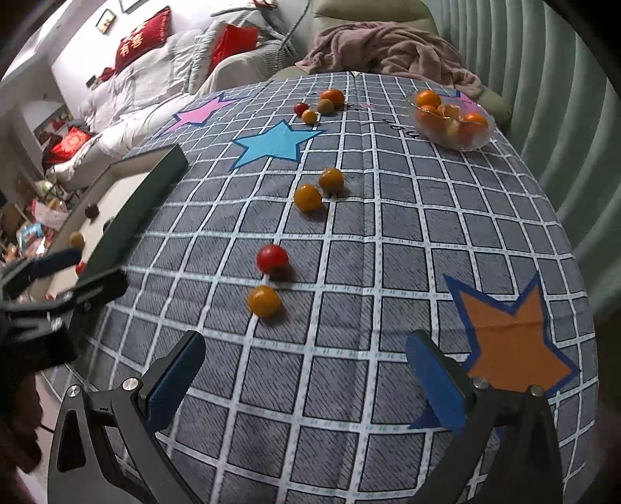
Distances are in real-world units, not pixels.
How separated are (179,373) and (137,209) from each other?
0.776 feet

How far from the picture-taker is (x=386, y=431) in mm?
101

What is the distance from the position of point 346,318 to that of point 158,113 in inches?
56.83

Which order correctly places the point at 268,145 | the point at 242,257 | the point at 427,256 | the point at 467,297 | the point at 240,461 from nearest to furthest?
1. the point at 240,461
2. the point at 467,297
3. the point at 427,256
4. the point at 242,257
5. the point at 268,145

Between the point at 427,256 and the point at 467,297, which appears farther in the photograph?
the point at 427,256

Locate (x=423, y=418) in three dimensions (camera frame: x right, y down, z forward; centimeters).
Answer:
(6.7, 8.6, 10.2)

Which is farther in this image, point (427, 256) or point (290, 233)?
point (290, 233)

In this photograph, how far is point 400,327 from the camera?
0.14 m

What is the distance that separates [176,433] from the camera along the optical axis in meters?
0.11

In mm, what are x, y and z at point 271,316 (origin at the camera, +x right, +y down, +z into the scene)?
(-22, 33, 151)

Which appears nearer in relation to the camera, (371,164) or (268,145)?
(371,164)

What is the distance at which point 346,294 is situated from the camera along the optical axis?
0.498 ft

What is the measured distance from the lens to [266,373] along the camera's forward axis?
0.13 metres

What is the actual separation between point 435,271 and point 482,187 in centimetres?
13.4

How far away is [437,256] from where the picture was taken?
0.16 meters

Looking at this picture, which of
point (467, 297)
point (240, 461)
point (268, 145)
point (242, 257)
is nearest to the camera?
point (240, 461)

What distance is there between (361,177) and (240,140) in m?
0.19

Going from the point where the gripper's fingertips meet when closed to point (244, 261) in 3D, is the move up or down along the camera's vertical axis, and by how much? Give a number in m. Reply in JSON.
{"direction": "up", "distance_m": 0.039}

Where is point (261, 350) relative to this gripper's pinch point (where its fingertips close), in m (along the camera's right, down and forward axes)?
(-0.028, 0.016, 0.010)

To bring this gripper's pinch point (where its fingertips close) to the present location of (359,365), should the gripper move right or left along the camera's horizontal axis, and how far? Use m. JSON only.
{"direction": "right", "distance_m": 0.030}

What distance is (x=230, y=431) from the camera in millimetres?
113

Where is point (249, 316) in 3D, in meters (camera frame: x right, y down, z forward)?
(-0.037, 0.035, 0.154)

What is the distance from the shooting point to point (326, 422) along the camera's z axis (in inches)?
4.36

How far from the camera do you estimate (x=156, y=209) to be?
0.24 meters

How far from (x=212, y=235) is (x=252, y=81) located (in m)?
0.91

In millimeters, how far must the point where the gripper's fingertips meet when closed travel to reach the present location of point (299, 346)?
16

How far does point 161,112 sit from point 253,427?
144.8 centimetres
